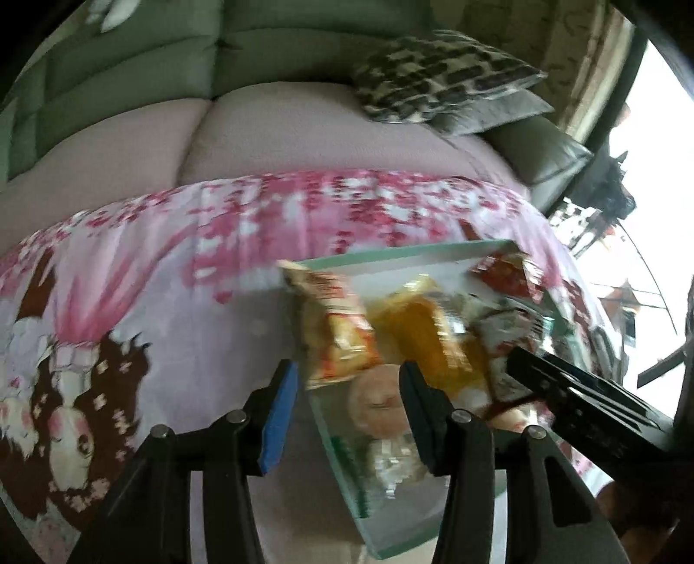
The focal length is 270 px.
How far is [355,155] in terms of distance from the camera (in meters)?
0.373

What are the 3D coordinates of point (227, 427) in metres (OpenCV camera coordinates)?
(-0.034, 0.037, 0.064)

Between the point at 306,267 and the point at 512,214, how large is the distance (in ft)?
1.247

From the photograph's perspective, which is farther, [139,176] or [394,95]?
[394,95]

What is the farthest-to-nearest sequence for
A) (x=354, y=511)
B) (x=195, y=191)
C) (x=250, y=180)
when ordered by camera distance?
(x=250, y=180), (x=195, y=191), (x=354, y=511)

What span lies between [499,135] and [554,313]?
54.3 cm

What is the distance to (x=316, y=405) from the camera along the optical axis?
0.156 metres

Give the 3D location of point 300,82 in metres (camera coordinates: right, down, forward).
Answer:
(-0.133, -0.628, 0.579)

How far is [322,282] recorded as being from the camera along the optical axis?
0.186 meters

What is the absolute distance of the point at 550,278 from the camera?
12.24 inches

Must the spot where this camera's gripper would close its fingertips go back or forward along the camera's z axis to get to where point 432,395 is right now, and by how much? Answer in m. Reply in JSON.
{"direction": "back", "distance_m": 0.042}

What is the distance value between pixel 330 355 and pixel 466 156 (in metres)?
0.527

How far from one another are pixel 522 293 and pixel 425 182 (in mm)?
226

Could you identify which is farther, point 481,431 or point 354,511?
point 354,511

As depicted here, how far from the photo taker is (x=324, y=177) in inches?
12.78

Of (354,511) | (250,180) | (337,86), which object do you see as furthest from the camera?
(337,86)

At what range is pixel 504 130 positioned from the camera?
0.504m

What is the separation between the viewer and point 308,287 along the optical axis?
184 millimetres

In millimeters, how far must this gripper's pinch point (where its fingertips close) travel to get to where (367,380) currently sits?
36

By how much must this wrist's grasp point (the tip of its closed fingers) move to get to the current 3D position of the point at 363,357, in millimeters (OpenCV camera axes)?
(11, 3, 38)

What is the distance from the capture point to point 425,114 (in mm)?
445

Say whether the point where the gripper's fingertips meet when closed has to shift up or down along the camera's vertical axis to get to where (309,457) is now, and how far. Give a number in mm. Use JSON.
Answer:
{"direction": "down", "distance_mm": 75}

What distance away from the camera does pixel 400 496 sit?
152 millimetres

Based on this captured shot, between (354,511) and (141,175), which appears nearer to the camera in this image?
(354,511)

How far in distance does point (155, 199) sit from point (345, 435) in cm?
33.5

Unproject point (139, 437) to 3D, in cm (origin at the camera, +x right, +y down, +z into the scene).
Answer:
(-15.8, 10.6, 13.6)

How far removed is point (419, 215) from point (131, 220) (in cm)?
35.9
